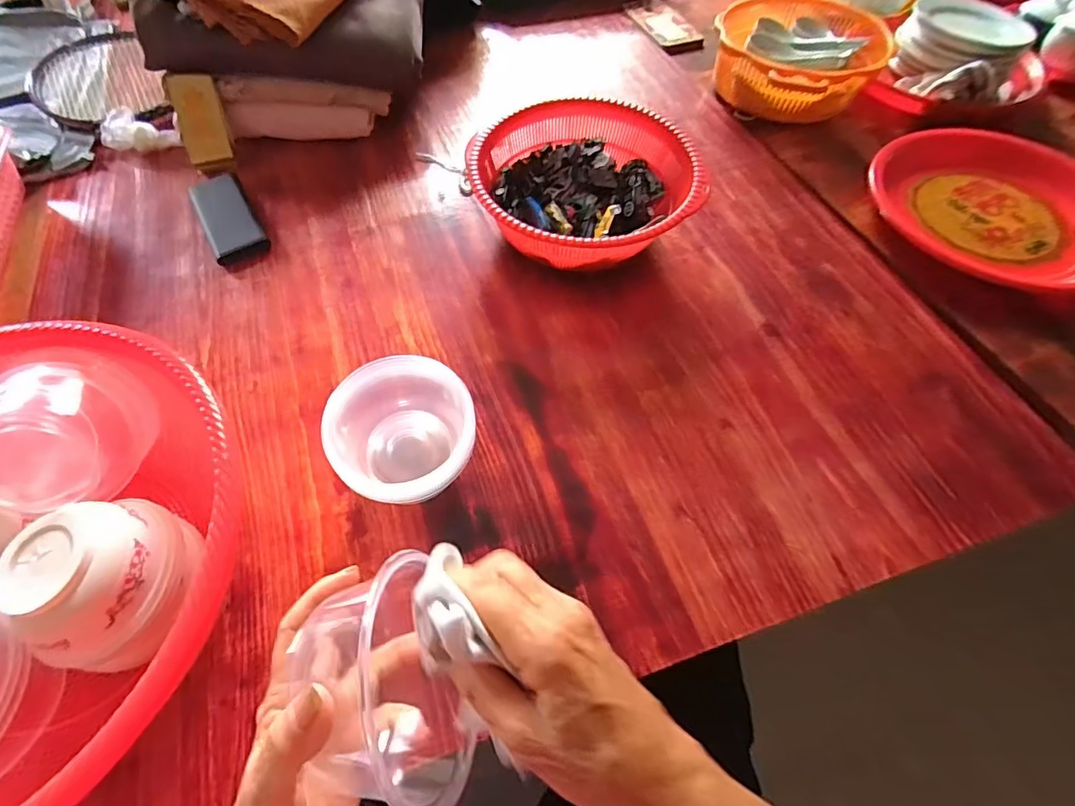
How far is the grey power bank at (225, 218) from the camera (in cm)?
63.3
